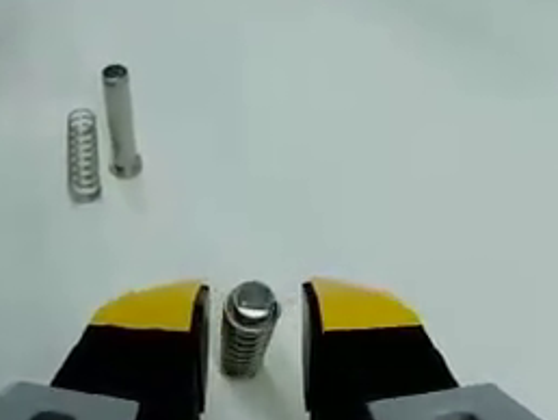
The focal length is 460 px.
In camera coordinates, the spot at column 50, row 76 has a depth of 25.7 centimetres.
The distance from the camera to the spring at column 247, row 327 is 12.9 centimetres.
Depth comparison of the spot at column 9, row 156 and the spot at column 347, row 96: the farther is the spot at column 347, row 96.
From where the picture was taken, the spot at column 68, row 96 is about 24.7 centimetres away.
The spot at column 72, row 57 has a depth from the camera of 27.2 centimetres.
